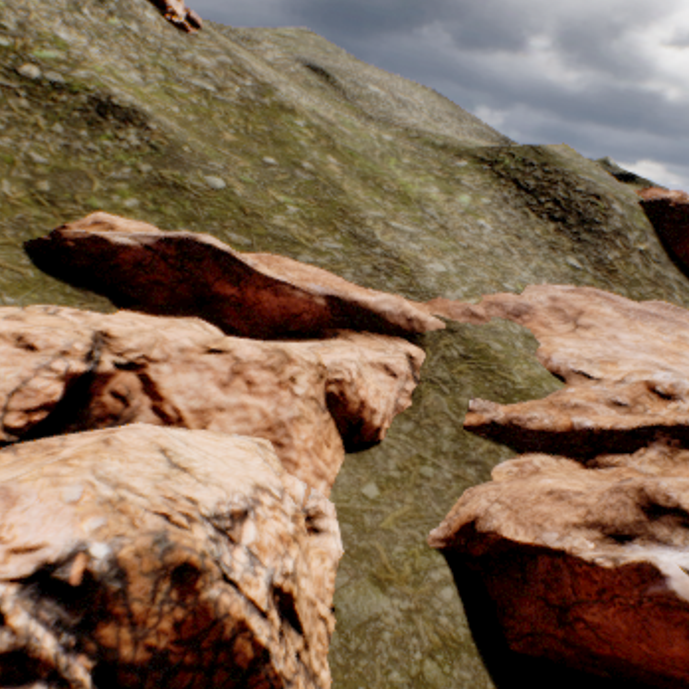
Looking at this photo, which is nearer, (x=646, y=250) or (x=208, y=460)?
(x=208, y=460)

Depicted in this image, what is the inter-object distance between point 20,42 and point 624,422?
41874mm

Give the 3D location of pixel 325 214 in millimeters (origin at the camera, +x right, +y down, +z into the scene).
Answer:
(-958, -7998, 40394)

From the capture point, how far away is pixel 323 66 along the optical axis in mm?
80766

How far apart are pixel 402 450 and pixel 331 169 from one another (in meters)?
26.6

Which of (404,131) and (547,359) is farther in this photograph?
(404,131)

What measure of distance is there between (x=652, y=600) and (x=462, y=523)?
7434 mm

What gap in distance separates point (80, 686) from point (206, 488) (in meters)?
4.94

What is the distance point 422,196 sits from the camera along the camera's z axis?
4847 centimetres

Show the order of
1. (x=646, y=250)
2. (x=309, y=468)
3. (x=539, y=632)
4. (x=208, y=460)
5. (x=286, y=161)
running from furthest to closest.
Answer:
(x=646, y=250) → (x=286, y=161) → (x=309, y=468) → (x=539, y=632) → (x=208, y=460)

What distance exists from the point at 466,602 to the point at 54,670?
42.8ft

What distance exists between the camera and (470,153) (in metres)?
59.7

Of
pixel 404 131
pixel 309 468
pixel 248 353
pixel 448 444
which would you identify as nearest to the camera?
pixel 309 468

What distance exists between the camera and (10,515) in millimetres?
13686

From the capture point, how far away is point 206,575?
1388 cm

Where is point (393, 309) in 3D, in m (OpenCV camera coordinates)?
(2.55, -1.68, 31.68)

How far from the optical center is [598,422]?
26721mm

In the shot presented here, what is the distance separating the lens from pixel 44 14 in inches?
1865

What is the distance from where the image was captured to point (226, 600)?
13981mm

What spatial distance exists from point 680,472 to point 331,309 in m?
16.8

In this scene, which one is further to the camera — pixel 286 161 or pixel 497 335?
pixel 286 161

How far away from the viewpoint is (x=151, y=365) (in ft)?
74.3

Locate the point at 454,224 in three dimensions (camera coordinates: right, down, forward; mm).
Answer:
(8225, -8701, 46322)
